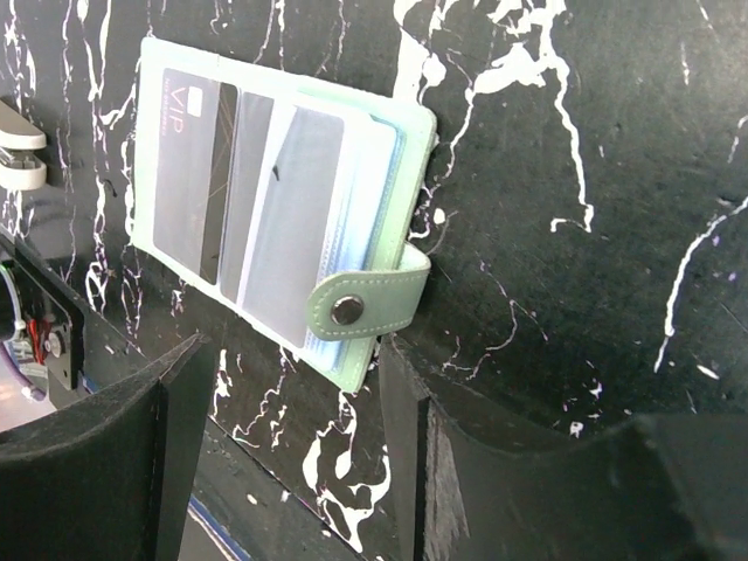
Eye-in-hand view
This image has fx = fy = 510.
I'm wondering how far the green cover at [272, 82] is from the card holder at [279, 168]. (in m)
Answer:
0.033 meters
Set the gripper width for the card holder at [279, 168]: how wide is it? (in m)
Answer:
0.101 meters
